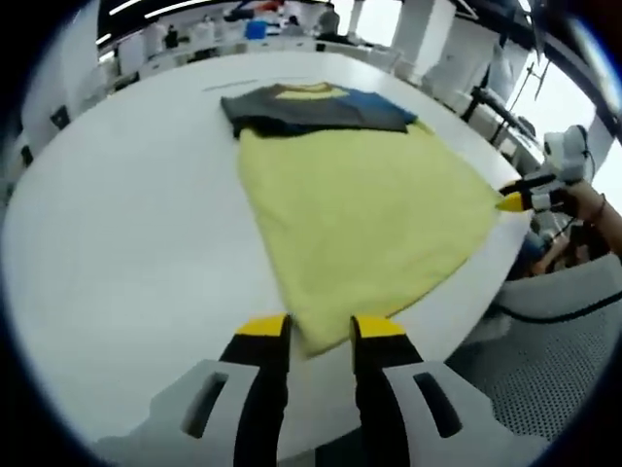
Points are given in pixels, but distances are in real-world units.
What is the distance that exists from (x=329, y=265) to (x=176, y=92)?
20.96 inches

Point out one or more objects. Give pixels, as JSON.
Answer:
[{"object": "smooth white round table", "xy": [126, 234]}]

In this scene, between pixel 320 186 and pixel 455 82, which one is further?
pixel 455 82

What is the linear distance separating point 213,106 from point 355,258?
0.335m

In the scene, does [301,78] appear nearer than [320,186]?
No

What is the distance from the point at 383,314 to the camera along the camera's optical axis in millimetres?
130

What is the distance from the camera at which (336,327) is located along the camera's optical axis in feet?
0.398

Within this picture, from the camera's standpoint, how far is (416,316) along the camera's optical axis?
0.131 m

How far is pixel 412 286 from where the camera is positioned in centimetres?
14.5

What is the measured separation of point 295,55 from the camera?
0.658 meters

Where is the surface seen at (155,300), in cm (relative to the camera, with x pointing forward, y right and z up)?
(10.6, -11.7, -5.1)

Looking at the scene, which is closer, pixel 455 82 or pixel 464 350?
pixel 464 350

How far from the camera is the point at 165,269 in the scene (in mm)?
121

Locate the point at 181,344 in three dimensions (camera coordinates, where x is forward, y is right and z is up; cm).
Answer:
(9.5, -8.9, -7.5)

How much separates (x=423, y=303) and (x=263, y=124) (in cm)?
25.6

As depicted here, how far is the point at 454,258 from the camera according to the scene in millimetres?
167

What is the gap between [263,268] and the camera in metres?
0.137

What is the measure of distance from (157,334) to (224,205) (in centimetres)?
11.7
